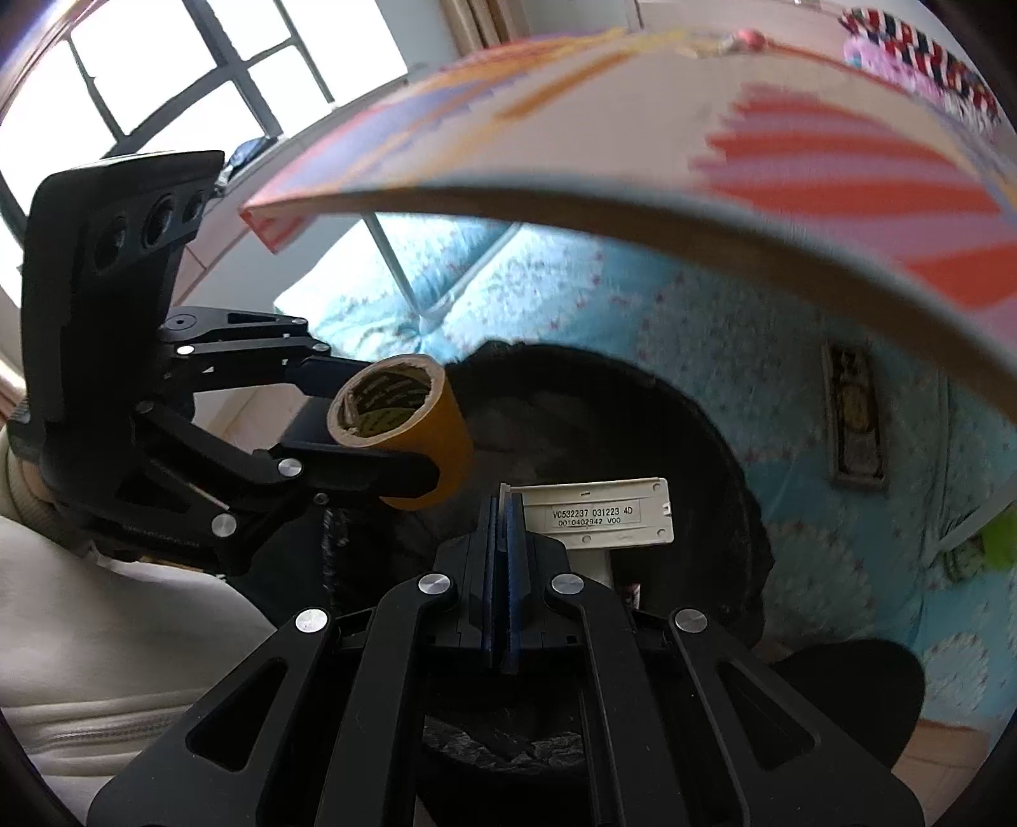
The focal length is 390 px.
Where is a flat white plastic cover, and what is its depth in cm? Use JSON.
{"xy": [604, 513], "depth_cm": 12.6}
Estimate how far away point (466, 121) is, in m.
0.181
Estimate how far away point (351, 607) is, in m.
0.202
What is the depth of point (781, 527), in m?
0.255
